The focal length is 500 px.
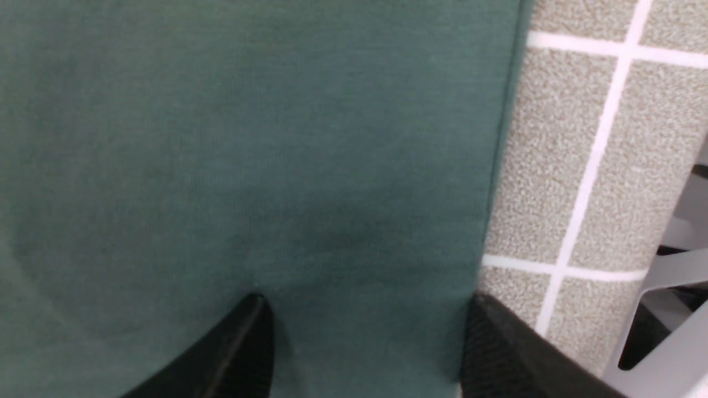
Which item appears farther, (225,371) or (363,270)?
(363,270)

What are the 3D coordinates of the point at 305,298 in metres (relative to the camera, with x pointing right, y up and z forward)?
(-0.012, -0.021, 0.114)

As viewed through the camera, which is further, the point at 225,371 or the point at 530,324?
the point at 530,324

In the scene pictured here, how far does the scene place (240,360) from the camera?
91mm

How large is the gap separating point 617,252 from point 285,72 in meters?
0.08

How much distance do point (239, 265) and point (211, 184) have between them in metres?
0.02

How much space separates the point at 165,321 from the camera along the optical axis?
0.12m

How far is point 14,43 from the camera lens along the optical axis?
3.71 inches

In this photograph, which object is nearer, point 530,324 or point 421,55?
point 421,55

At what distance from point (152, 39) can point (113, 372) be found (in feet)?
0.26

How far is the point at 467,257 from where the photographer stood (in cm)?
11.0

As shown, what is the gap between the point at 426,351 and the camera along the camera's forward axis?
0.391ft

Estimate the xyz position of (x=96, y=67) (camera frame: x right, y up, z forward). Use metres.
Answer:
(-0.050, 0.026, 0.096)

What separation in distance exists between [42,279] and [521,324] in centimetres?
10.4

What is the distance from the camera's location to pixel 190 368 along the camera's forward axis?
8.2cm

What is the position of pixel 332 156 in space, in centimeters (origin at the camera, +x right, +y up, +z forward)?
(-0.5, 1.0, 10.3)

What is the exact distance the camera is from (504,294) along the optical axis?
11.6 centimetres

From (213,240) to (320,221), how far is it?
0.079 feet

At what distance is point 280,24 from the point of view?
3.69 inches

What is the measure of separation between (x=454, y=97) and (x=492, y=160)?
0.61 inches

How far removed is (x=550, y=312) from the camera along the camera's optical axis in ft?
0.38
